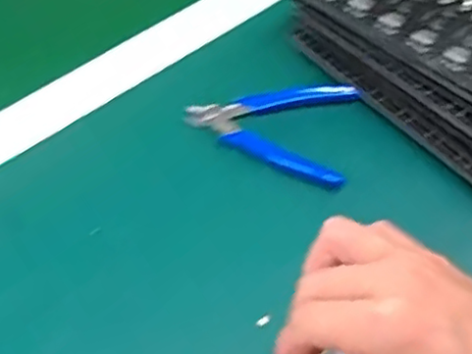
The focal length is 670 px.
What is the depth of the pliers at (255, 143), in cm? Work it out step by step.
Opposite edges: (185, 109), (343, 183)
Physical size across the view ≈ 12.0 cm
Size in pixels = √((343 − 185)² + (183 − 109)²) = 174 px
Distance from the camera = focal length × physical size / size in pixels = 670 × 12.0 / 174 = 46.2 cm
